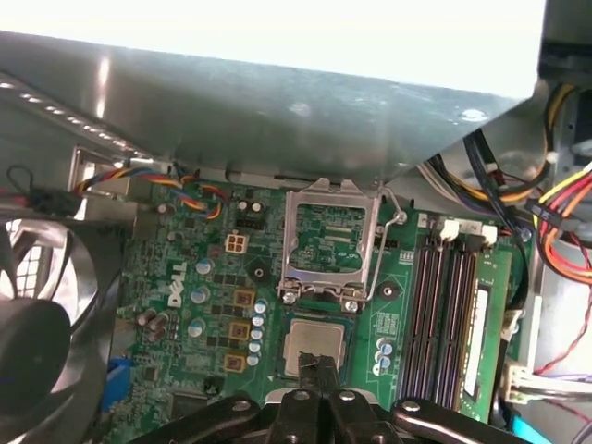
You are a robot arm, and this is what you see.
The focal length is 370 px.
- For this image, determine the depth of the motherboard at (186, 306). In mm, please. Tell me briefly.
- 215 mm or so.
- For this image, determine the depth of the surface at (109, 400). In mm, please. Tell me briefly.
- 193 mm or so.
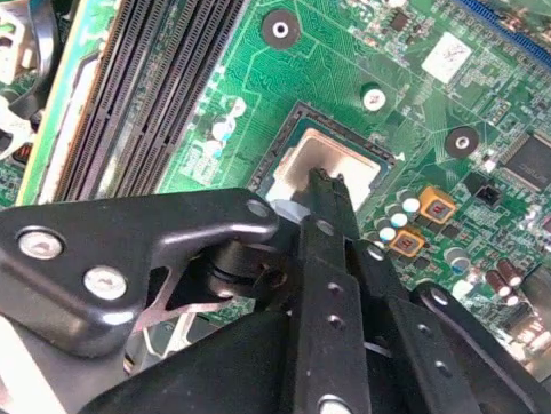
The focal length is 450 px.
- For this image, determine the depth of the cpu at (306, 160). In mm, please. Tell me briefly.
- 162 mm or so.
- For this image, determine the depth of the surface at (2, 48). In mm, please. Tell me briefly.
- 128 mm or so.
